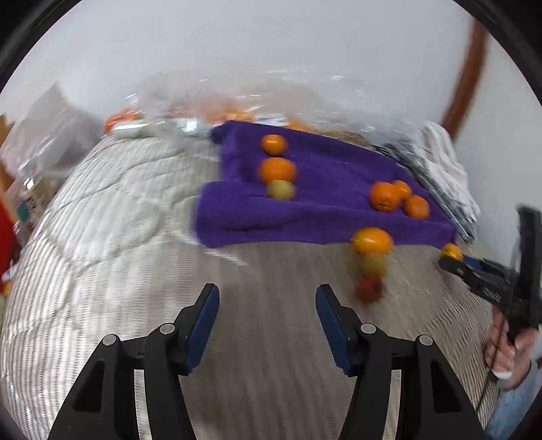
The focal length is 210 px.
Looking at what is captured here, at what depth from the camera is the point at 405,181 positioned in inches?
12.75

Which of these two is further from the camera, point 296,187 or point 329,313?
point 296,187

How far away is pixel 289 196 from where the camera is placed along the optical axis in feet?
0.663

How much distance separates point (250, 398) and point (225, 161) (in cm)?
19.5

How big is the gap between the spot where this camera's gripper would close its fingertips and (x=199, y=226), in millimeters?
70

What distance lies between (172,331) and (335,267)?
0.146 meters

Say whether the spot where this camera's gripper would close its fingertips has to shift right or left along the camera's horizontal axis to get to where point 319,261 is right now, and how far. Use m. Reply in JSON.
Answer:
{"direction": "right", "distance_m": 0.045}

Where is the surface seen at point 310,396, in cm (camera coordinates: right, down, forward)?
(2.6, 10.1, 9.9)

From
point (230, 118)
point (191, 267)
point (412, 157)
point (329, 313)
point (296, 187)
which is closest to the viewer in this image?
point (329, 313)

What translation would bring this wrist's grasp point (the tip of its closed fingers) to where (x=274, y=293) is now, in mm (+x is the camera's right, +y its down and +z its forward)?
(4, 9, 18)

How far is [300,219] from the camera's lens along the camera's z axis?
0.168m

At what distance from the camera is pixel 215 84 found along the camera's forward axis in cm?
30.4

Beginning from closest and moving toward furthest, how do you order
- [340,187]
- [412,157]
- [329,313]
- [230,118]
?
[329,313]
[340,187]
[230,118]
[412,157]

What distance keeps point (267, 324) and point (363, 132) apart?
18.55 inches

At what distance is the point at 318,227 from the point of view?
0.582 ft

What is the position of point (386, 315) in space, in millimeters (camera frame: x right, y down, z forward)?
(103, 71, 152)

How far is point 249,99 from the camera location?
0.328 meters

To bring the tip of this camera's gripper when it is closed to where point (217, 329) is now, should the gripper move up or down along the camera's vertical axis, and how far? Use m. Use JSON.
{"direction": "down", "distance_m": 0.026}

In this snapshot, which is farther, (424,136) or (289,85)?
(424,136)

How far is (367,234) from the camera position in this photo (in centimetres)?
18.3

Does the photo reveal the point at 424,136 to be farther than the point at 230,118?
Yes

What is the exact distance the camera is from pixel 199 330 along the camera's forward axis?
0.078 metres

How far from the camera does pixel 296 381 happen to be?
0.106 meters

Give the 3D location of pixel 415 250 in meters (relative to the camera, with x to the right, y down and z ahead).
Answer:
(0.196, 0.022, 0.227)

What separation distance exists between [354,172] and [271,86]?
0.242 metres

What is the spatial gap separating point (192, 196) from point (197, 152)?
104 mm

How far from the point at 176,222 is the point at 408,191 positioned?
0.342 m
